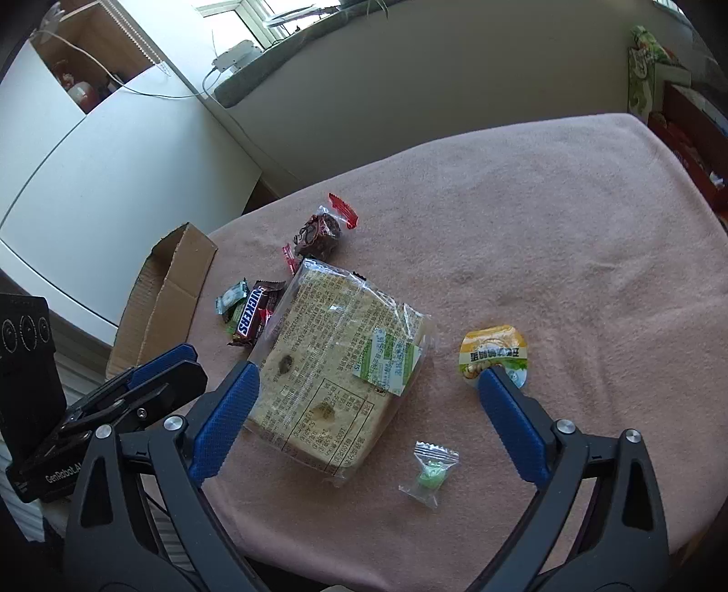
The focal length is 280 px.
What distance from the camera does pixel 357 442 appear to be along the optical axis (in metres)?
0.134

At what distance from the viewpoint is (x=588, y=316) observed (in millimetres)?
130

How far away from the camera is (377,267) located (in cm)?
22.8

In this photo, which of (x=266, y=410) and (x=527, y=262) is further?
(x=527, y=262)

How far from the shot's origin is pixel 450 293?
0.185m

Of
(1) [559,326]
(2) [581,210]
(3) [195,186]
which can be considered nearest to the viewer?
(1) [559,326]

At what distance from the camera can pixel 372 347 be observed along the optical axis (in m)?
0.149

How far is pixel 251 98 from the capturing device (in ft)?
1.849

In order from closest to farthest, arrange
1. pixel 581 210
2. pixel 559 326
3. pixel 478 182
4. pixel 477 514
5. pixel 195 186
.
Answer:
pixel 477 514, pixel 559 326, pixel 581 210, pixel 478 182, pixel 195 186

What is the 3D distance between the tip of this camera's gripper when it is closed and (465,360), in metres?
0.054

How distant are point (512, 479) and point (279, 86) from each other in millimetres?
795

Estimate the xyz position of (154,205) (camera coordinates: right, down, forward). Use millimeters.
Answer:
(-454, -176, 457)

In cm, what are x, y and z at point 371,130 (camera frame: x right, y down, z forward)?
(1.4, -40.6, 64.1)

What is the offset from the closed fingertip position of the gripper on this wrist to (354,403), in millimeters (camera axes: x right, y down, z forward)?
(-7, 25, 12)

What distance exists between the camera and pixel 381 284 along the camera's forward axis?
0.218m

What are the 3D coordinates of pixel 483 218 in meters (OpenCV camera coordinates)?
(0.093, -0.055, 0.203)

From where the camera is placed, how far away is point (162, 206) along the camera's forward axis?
477 millimetres

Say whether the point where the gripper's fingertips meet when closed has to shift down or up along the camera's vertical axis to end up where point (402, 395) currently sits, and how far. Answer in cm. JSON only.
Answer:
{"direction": "down", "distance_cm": 2.3}

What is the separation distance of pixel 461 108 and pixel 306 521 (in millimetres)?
787

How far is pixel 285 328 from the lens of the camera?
15.8cm

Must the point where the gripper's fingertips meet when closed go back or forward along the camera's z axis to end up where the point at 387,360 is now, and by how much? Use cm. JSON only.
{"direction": "forward", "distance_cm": 1.9}

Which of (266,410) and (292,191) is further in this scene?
(292,191)

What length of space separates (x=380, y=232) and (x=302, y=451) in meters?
0.185

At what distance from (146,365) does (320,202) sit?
0.810 feet

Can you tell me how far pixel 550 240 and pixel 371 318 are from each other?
0.138 metres

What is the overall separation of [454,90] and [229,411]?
72.4cm
